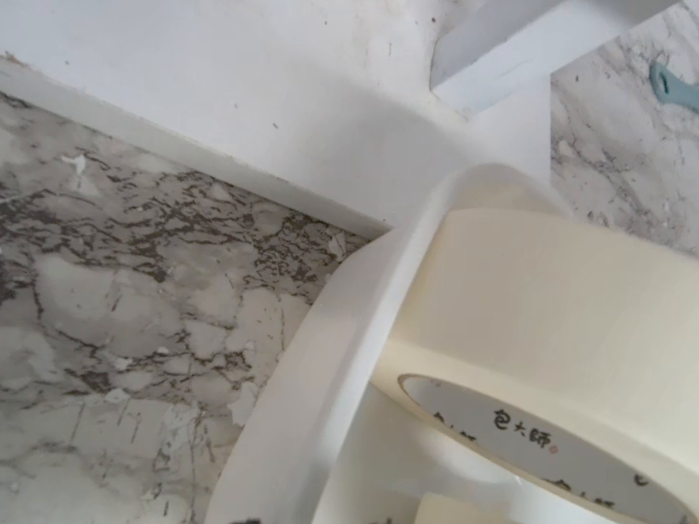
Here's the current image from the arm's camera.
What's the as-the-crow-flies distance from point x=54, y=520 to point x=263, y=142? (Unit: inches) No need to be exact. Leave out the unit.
5

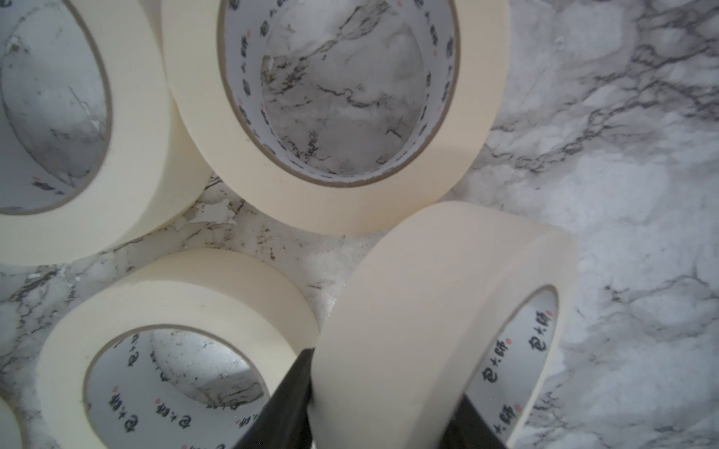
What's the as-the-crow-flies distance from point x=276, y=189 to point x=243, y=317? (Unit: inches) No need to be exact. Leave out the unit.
2

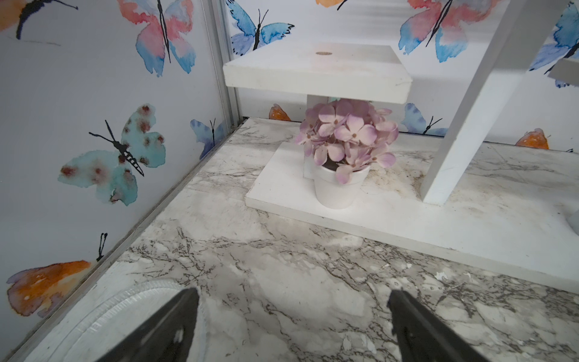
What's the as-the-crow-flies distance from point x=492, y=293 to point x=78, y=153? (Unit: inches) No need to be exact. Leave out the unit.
18

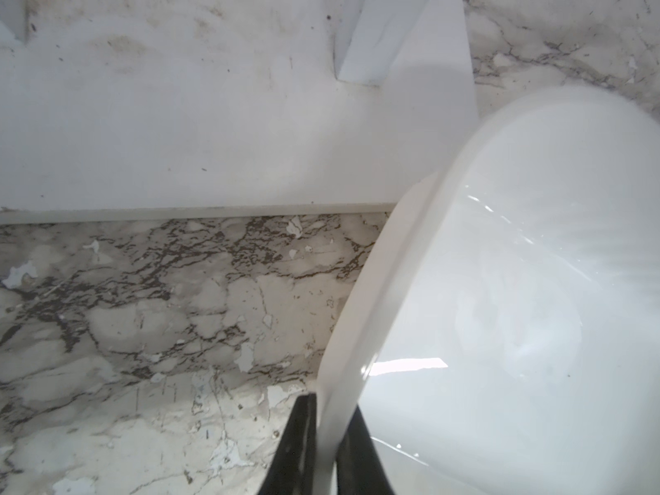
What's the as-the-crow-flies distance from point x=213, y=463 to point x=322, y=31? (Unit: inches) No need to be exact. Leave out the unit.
8

